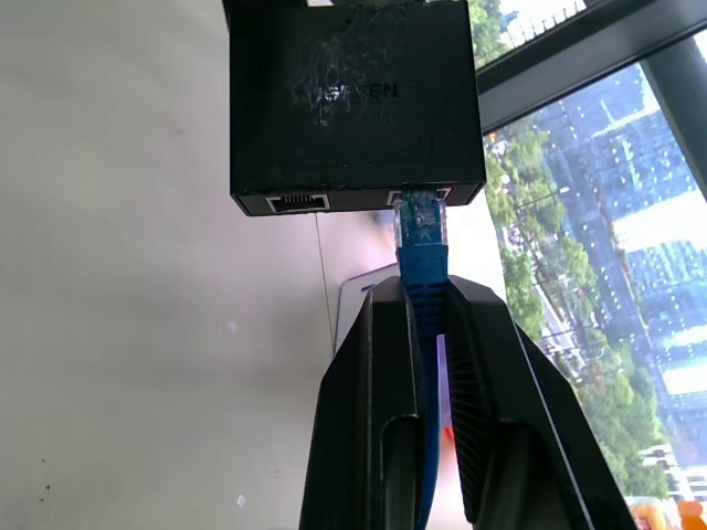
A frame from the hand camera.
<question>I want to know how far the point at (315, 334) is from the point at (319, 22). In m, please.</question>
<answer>0.281</answer>
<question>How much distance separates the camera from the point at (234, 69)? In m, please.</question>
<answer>0.096</answer>
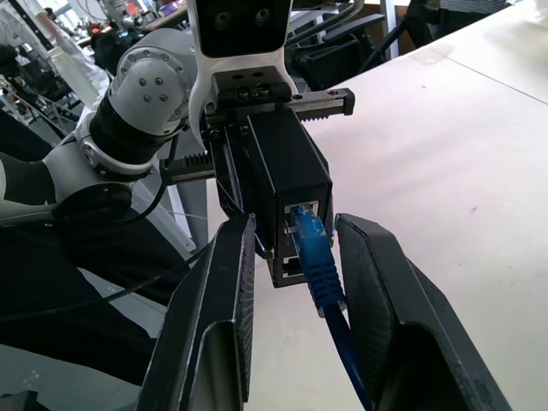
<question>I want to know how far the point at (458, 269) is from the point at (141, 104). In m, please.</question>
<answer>0.249</answer>
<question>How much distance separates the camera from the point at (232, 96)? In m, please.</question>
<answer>0.146</answer>
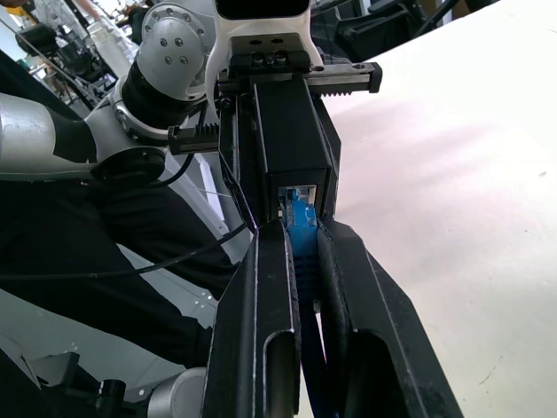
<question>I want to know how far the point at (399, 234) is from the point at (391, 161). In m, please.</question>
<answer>0.091</answer>
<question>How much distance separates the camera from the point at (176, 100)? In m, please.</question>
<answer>0.256</answer>
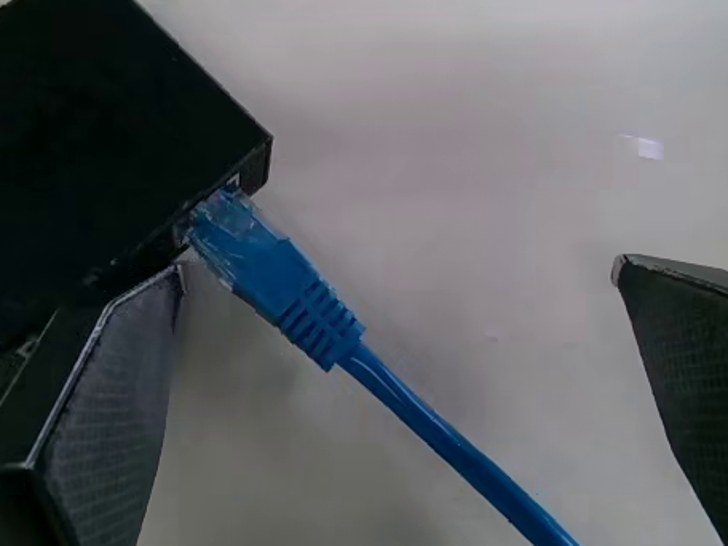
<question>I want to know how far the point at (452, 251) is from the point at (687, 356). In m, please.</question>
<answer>0.047</answer>
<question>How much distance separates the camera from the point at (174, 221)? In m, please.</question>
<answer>0.099</answer>
